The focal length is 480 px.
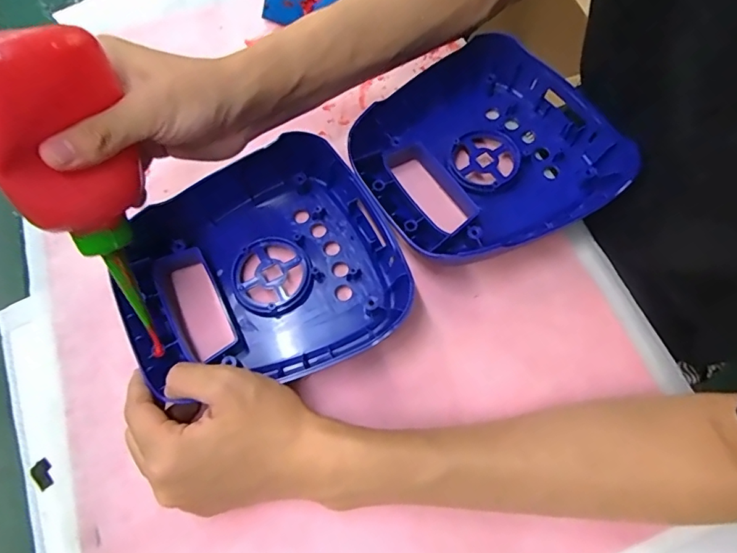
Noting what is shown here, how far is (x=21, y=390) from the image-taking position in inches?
12.82

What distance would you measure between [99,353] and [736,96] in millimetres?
400

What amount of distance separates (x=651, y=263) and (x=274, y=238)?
0.878ft

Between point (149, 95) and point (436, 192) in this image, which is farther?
point (436, 192)

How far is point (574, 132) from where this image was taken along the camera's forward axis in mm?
379

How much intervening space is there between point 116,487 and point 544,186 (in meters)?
0.36

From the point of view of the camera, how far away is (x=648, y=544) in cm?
27.7

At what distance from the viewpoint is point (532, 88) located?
1.297 feet

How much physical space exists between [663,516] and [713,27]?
0.778 feet

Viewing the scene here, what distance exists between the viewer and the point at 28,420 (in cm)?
31.8

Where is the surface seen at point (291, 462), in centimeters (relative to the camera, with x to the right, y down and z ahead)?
(-4.1, 9.9, 25.6)

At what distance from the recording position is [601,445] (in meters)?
0.25

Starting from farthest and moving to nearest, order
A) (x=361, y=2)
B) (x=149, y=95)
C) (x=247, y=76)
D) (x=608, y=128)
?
(x=608, y=128) → (x=361, y=2) → (x=247, y=76) → (x=149, y=95)

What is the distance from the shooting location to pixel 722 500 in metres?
0.23

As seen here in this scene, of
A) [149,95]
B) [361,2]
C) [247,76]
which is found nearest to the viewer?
[149,95]

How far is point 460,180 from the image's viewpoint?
36.6cm

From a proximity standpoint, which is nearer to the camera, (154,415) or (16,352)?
(154,415)

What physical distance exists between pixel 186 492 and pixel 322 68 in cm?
26.3

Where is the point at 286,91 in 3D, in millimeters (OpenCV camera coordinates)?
(-52, -117, 306)

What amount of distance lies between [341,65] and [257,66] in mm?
59

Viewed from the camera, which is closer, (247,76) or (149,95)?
(149,95)

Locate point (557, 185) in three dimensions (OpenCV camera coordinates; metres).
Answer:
(0.144, -0.070, 0.369)

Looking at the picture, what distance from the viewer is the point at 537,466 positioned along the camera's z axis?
0.24m
